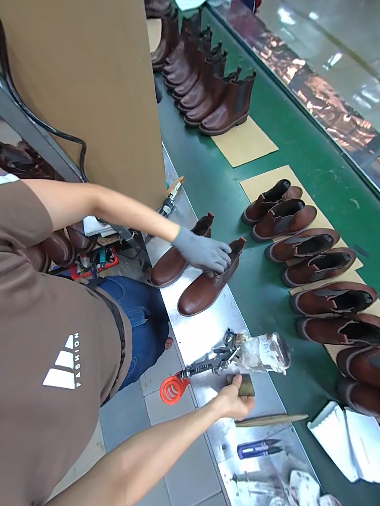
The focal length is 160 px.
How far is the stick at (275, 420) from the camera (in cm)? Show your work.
Edges: (234, 423), (308, 417)
Physical size ≈ 20.3 cm
Size in pixels = √((308 - 234)² + (423 - 417)²) = 74 px
Depth = focal length · physical size / size in pixels = 160 · 20.3 / 74 = 43.9 cm
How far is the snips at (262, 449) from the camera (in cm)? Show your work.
Edges: (237, 454), (283, 445)
Physical size ≈ 12.4 cm
Size in pixels = √((283 - 237)² + (454 - 445)²) = 47 px
Depth = focal length · physical size / size in pixels = 160 · 12.4 / 47 = 42.2 cm
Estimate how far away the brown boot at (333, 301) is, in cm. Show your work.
Edges: (289, 301), (377, 296)
Physical size ≈ 27.8 cm
Size in pixels = √((377 - 289)² + (301 - 296)²) = 88 px
Depth = focal length · physical size / size in pixels = 160 · 27.8 / 88 = 50.5 cm
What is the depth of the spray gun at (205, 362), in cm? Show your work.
Edges: (179, 378), (234, 331)
Physical size ≈ 20.4 cm
Size in pixels = √((234 - 179)² + (378 - 331)²) = 72 px
Depth = focal length · physical size / size in pixels = 160 · 20.4 / 72 = 45.3 cm
